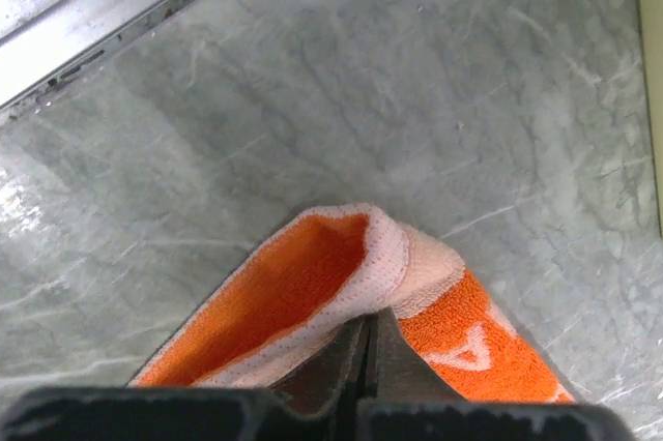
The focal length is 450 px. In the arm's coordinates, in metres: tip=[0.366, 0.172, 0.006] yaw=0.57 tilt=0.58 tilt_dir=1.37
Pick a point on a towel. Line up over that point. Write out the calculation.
Towel: pixel (346, 264)
Where the gripper would land: (370, 299)
Offset right in the image ≈ -0.012 m
Offset up in the image ≈ 0.023 m
Image right, in the arm's axes = (cos(yaw), sin(yaw)) = (cos(0.57), sin(0.57)) = (0.842, 0.540)
Image up, in the arm's axes = (-sin(yaw), cos(yaw)) = (-0.540, 0.842)
Move = offset right × image right + offset up × image up = -0.012 × (0.842, 0.540) + 0.023 × (-0.540, 0.842) = (-0.023, 0.013) m
Goal = tip + move = (0.366, 0.172) + (-0.023, 0.013) = (0.343, 0.185) m
Length of the move = √((-0.023)² + 0.013²) = 0.026 m
Lined up before the move (within 0.02 m)? 0.026 ≥ 0.02, so no
